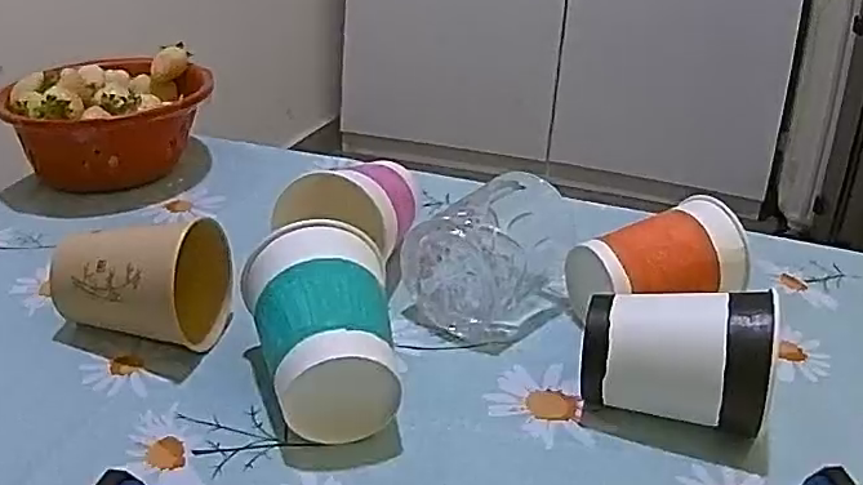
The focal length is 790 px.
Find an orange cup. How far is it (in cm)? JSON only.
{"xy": [662, 252], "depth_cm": 43.4}
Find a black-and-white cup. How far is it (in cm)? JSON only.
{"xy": [681, 357], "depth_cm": 35.2}
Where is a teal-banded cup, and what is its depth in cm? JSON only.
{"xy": [320, 332], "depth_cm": 33.5}
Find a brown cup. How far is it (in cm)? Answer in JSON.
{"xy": [143, 284], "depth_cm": 37.1}
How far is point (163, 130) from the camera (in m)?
0.567
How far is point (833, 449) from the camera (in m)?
0.369
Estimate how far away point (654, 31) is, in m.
1.605
